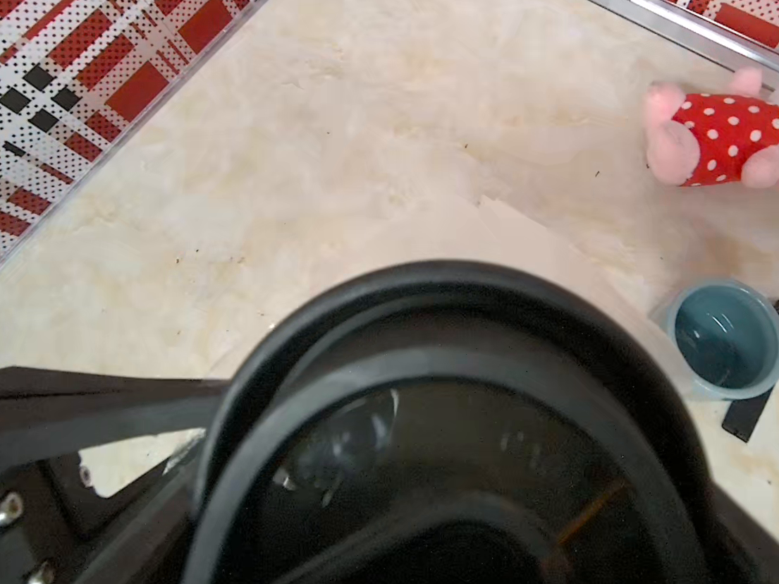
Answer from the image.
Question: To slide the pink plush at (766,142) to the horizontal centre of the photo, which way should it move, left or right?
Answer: left

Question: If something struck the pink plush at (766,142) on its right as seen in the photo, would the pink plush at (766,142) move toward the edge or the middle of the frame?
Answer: the middle

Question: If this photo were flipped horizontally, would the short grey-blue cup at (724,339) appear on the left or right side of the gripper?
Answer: left

